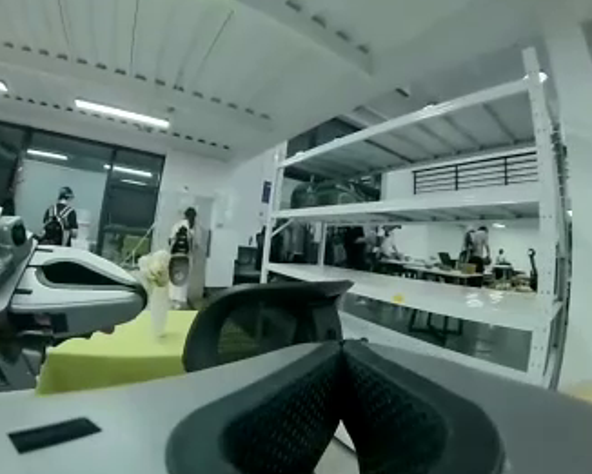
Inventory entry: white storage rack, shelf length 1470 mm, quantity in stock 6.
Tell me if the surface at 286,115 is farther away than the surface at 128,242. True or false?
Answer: False.
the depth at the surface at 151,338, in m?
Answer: 1.12 meters.
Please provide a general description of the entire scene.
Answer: The photo shows a bright indoor workspace with white walls, a ribbed ceiling and strip lighting. A large, empty-looking white shelving unit stands on the right, while a black chair and a table with a yellow-green covering are nearer the camera. Several people are visible in the background, some of them near tables.
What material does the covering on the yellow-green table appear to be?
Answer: The covering appears to be made of fabric.
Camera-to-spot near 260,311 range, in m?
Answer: 0.47 meters.
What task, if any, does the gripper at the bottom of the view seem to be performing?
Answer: No specific task is evident, as the gripper does not appear to be holding anything.
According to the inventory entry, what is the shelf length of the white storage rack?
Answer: 1470 mm
